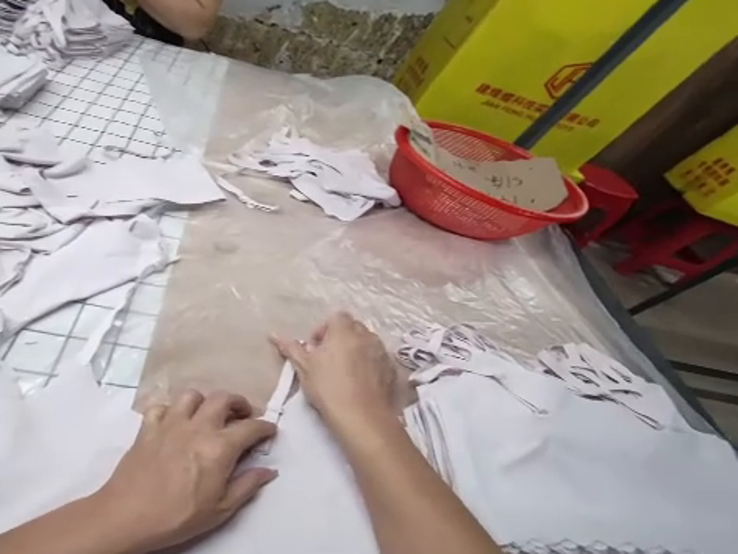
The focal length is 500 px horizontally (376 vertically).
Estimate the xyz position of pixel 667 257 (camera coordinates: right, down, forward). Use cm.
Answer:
(131.8, -11.2, 273.8)

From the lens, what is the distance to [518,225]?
810 mm

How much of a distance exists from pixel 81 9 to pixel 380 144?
56.8 cm

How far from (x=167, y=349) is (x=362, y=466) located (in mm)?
189

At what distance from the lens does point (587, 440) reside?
448 millimetres

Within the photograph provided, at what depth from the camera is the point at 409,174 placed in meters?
0.764

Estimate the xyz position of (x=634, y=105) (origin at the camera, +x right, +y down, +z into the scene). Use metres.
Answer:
(0.820, -0.738, 1.928)

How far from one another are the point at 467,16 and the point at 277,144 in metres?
1.138

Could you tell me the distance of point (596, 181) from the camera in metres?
2.115

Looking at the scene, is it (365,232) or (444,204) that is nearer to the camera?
(365,232)

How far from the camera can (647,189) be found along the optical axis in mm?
2644

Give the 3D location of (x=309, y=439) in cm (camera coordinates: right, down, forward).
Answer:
(-4.8, 17.2, 39.0)

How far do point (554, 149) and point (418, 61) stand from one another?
58.4 centimetres

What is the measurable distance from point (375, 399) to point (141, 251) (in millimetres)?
286

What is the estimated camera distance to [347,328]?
42.9 centimetres

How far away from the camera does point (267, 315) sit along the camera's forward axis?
462 mm

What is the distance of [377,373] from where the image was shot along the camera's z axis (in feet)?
1.309

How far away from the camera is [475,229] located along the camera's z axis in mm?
803

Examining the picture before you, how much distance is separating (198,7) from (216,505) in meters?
1.098
